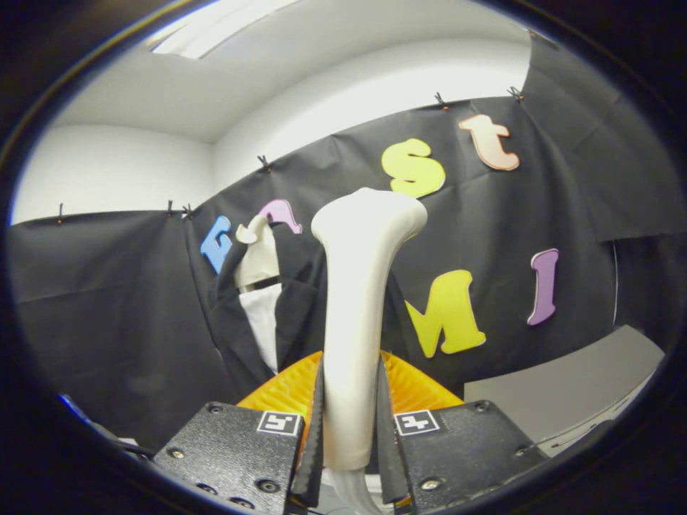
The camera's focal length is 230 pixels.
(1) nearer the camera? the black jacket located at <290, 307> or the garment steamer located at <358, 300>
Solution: garment steamer
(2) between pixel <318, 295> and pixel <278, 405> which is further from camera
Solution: pixel <318, 295>
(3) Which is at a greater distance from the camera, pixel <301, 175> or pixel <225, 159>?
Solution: pixel <225, 159>
